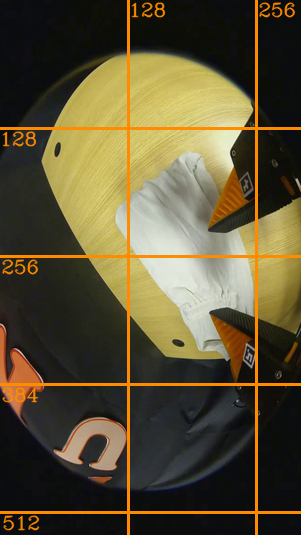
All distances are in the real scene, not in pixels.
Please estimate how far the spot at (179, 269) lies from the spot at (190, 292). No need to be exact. ~2 inches.
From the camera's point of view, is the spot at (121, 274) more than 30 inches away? Nope.
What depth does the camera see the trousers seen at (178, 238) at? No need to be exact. ~10 inches.
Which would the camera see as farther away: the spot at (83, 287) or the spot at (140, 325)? The spot at (140, 325).
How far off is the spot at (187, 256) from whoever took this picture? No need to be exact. ~10 inches.
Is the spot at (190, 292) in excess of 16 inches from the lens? Nope.
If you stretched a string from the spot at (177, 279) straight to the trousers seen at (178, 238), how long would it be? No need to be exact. ~4 inches.
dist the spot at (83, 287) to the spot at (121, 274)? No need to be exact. ~6 inches.
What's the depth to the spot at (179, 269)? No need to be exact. ~11 inches.
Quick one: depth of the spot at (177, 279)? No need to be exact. ~12 inches.
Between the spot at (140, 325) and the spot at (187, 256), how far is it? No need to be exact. ~17 inches.
